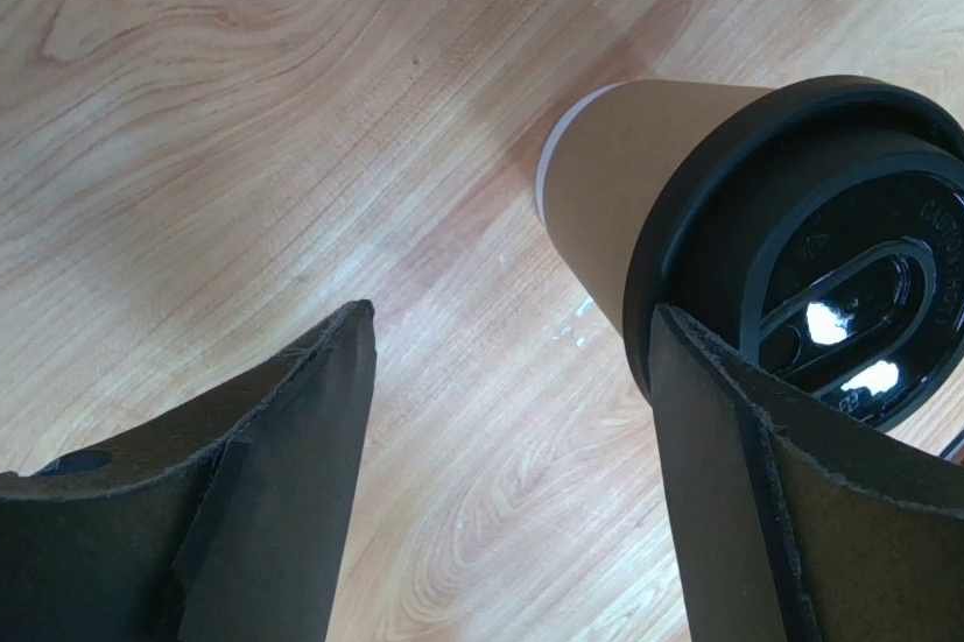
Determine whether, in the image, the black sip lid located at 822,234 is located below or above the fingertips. Above.
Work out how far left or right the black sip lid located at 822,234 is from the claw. Right 5.9 centimeters.
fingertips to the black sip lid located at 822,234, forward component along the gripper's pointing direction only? 1.1 centimeters.
